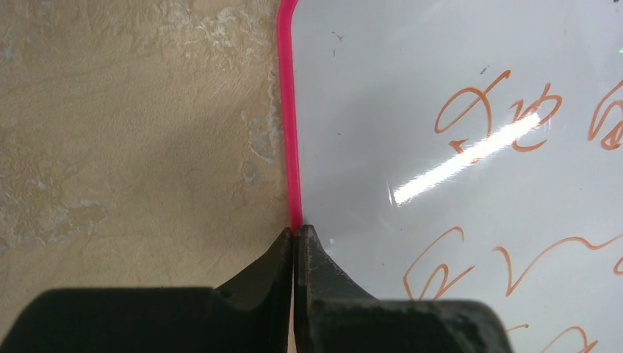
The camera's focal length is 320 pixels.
the whiteboard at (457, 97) offset from the fingertips along pointing direction (inches): 1.5
the whiteboard lateral offset from the fingertips (inches): 2.8 to the right
